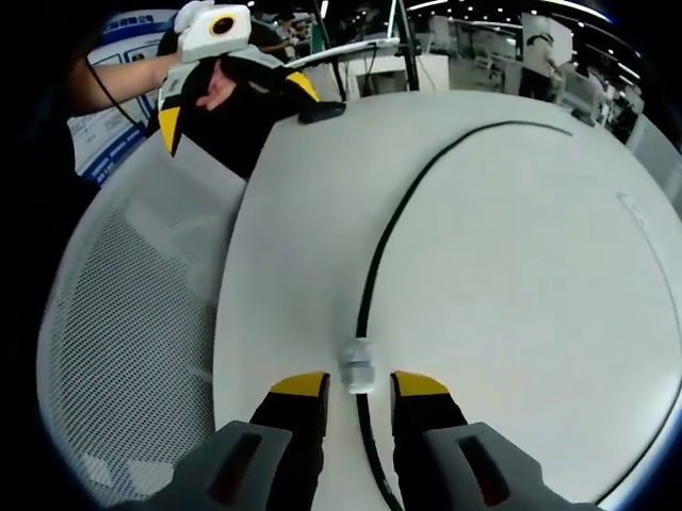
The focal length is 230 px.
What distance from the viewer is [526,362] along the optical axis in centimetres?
10.4

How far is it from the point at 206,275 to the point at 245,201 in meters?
0.109

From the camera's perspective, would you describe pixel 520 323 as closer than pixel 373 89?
Yes

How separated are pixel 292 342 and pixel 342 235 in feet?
0.318

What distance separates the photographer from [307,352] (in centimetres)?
14.2

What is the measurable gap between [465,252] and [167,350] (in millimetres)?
273

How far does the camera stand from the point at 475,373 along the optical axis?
0.366 ft

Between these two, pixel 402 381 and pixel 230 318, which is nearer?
pixel 402 381

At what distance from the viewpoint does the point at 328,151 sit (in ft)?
0.939

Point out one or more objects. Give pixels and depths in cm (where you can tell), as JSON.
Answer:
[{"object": "gland", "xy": [359, 365], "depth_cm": 11.4}, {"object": "cable", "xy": [369, 291]}]

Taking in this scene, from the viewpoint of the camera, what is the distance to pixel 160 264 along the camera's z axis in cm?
17.2

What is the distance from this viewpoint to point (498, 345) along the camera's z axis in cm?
11.6

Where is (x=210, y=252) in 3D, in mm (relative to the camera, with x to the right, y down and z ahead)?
(-161, -13, 222)

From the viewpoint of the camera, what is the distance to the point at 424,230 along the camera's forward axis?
179 millimetres

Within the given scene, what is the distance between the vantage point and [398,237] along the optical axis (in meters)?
0.180

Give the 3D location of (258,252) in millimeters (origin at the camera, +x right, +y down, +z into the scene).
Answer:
(-89, -11, 203)

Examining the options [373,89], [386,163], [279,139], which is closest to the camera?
[386,163]

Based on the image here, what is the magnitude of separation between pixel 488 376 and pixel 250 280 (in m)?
0.199
